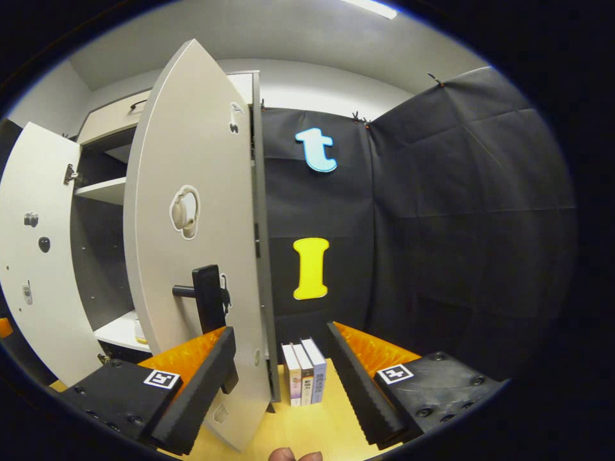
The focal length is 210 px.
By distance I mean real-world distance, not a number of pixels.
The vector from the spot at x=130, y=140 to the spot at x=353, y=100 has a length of 1.435 m.
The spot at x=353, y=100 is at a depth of 1.201 m.
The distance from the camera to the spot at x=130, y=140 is 0.347 m.
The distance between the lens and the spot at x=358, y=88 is 1.235 m.
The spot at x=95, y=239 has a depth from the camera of 0.354 m.
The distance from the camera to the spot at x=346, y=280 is 1.029 m.
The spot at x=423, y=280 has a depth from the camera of 0.799 m.
